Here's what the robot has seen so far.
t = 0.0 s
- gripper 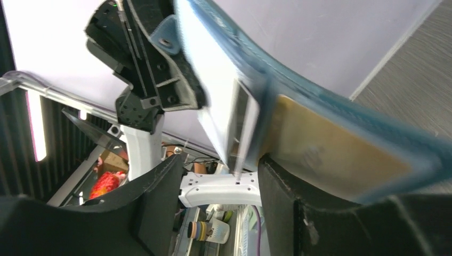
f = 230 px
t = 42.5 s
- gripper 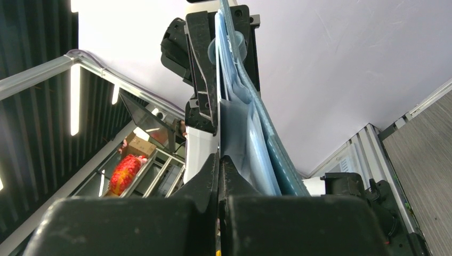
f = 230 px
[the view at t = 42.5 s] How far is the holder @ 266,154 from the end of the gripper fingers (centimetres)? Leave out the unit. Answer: 4.1
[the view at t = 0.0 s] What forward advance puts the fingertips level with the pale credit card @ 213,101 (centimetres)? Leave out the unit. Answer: 1.5
